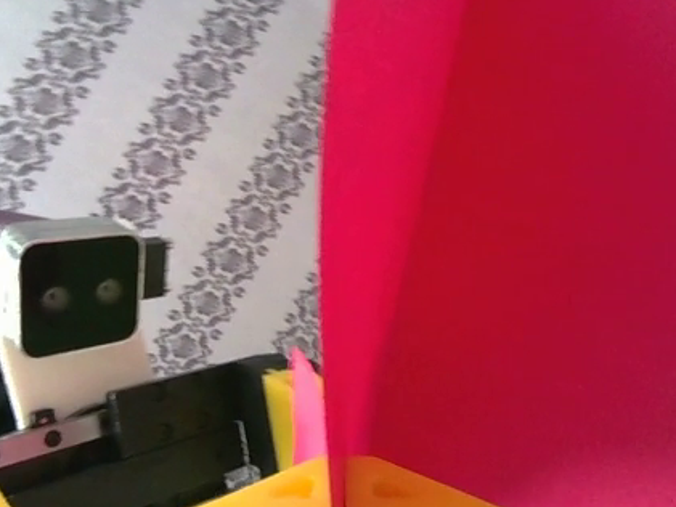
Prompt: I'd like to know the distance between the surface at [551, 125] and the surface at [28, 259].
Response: approx 14.3 cm

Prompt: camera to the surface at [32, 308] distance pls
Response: The surface at [32, 308] sits about 18.4 cm away.

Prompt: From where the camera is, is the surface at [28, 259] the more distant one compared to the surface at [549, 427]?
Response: yes

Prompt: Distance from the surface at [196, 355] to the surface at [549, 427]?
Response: About 69.2 cm apart.

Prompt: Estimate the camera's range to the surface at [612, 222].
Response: Roughly 13.6 cm.

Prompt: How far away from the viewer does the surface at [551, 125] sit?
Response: I'd estimate 13.5 cm.

